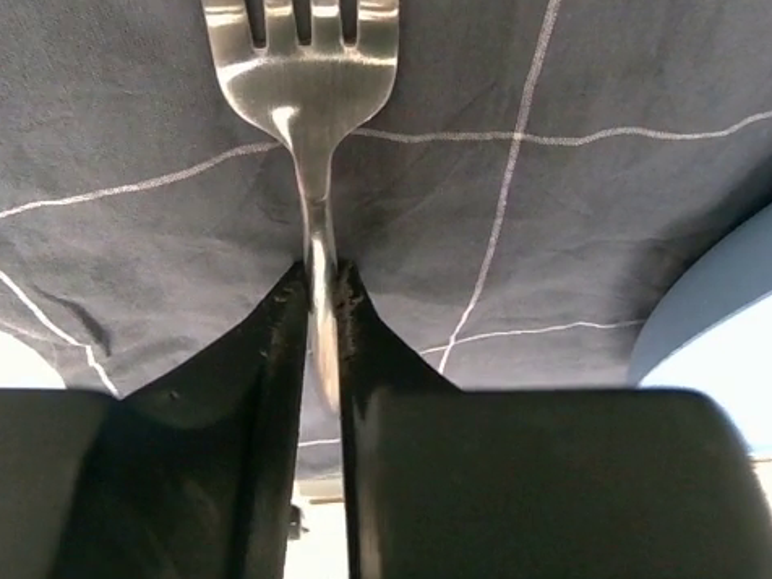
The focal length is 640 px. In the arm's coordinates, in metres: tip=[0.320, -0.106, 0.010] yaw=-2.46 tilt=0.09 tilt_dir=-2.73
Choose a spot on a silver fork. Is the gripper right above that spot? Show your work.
Silver fork: pixel (305, 51)
Where the gripper would land: (319, 271)
Gap right in the image ≈ 0.000 m
Gap up in the image ≈ 0.072 m
Image right, in the arm's axes = (cos(yaw), sin(yaw)) = (cos(-2.46), sin(-2.46)) = (-0.777, -0.630)
Image up, in the arm's axes = (-sin(yaw), cos(yaw)) = (0.630, -0.777)
Move = gap right · image right + gap up · image up = 0.000 · (-0.777, -0.630) + 0.072 · (0.630, -0.777) = (0.045, -0.056) m
Target = tip + move = (0.320, -0.106) + (0.045, -0.056) = (0.365, -0.162) m
Length of the move = √(0.045² + (-0.056)²) = 0.072 m
Lined up (within 0.02 m)? 0.072 ≥ 0.02, so no
